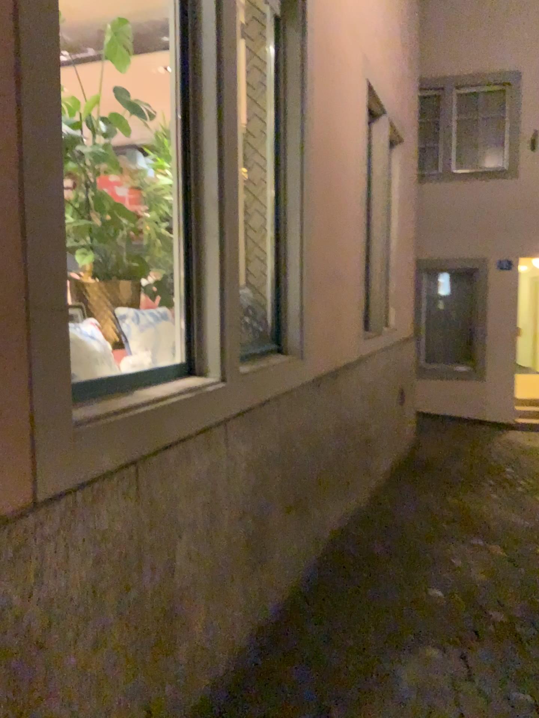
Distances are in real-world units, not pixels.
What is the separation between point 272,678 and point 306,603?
73 cm

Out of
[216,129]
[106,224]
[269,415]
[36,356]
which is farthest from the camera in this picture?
[269,415]

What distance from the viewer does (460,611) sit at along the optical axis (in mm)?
3139

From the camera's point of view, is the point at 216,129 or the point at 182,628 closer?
the point at 182,628

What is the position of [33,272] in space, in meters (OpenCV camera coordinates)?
(-0.52, -0.18, 1.34)

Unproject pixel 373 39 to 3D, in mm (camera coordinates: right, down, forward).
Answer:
(835, -2482, 4773)

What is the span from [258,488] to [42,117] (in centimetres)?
179

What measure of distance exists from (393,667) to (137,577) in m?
1.42

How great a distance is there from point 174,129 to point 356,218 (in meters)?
2.38

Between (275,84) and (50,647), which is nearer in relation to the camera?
(50,647)

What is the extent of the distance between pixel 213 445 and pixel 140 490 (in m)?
0.51

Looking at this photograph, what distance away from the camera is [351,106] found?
415 centimetres

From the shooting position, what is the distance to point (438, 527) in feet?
14.8

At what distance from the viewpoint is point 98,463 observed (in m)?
1.58

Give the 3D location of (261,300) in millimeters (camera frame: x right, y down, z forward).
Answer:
(-39, -271, 3188)

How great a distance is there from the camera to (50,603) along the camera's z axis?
4.52 ft

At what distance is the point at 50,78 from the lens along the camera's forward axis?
1352 mm

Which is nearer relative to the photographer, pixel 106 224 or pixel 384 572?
pixel 106 224

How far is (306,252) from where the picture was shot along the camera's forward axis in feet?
11.0

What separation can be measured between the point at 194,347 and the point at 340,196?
79.0 inches

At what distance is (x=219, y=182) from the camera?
2.33 m

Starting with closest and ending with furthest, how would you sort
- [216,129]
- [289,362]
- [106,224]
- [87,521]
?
1. [87,521]
2. [216,129]
3. [106,224]
4. [289,362]

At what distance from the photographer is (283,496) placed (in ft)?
9.71
